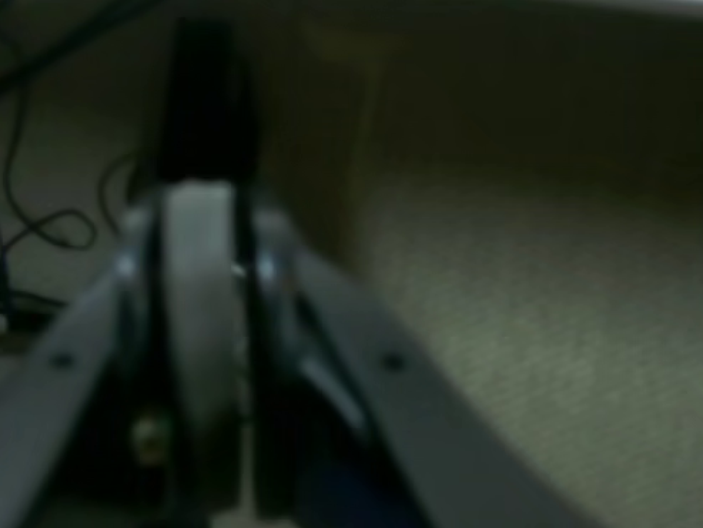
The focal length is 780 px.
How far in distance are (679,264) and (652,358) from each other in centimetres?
11.0

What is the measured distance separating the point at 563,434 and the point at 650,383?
0.370 feet

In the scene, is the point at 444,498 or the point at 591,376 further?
the point at 591,376

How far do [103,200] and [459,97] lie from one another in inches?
16.91

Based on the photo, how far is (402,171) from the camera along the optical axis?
3.045 feet

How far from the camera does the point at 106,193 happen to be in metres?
0.887

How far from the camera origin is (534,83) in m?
0.951

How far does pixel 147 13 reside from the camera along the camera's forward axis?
911 millimetres

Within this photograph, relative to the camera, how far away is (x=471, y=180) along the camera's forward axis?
935 mm

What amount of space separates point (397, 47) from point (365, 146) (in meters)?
0.121

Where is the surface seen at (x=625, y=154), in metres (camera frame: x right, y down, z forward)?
(0.303, -0.122, 0.952)

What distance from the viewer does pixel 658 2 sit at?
0.575ft

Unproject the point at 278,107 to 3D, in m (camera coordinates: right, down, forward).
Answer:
(-0.089, -0.181, 0.921)

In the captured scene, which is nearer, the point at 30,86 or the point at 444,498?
the point at 444,498

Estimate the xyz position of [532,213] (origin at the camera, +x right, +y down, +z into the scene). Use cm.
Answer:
(20.0, -5.6, 93.7)

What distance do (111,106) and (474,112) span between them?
421 millimetres

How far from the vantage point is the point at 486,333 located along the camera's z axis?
0.921 m

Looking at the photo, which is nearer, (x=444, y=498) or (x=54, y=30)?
(x=444, y=498)

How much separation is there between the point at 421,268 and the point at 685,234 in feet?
0.974

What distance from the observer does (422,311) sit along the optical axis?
36.10 inches

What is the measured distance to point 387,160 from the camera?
36.53 inches
